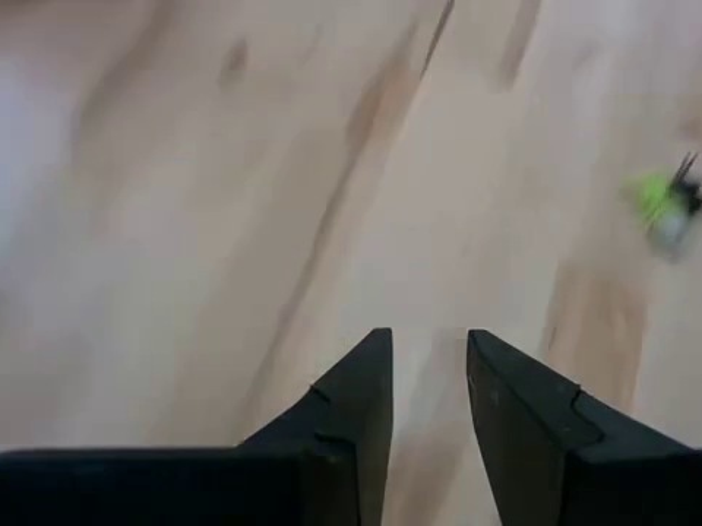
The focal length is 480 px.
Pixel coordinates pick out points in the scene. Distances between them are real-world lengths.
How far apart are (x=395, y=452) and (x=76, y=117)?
0.191 metres

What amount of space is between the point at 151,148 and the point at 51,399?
4.12 inches

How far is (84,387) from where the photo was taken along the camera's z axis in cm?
17.5

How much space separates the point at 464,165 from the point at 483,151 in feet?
0.042

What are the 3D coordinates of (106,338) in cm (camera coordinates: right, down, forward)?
(-9.0, 2.8, 18.1)

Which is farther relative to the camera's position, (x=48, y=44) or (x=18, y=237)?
(x=48, y=44)

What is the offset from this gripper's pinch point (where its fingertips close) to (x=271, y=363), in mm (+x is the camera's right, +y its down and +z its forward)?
(-49, 18, 73)

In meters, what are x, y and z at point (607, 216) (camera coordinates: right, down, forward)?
(0.118, -0.021, 0.209)

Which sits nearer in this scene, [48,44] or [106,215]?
[106,215]

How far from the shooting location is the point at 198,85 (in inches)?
8.62

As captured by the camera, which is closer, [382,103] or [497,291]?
[497,291]

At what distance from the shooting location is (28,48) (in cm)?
22.0

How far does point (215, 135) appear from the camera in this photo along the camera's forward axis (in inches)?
8.32

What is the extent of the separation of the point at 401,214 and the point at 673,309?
0.127 metres

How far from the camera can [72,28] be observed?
225 millimetres

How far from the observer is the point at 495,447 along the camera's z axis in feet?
0.277

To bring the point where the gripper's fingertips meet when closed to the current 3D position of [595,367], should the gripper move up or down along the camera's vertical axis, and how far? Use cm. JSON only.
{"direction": "down", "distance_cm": 2.3}

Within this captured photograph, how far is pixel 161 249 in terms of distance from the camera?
19.3cm

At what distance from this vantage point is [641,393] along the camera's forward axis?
0.184m

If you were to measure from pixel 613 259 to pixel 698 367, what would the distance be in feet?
0.187

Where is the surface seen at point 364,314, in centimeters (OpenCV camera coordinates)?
(0.6, 2.1, 18.9)

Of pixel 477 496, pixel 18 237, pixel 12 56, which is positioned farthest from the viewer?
pixel 12 56

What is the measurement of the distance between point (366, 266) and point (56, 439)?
4.94 inches

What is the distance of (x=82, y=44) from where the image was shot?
0.222 metres

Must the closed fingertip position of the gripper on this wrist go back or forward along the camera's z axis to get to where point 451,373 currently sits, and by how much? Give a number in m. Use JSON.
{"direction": "forward", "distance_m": 0.075}

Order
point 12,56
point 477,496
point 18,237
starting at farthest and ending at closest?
point 12,56, point 18,237, point 477,496

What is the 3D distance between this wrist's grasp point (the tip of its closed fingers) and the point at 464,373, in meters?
0.083
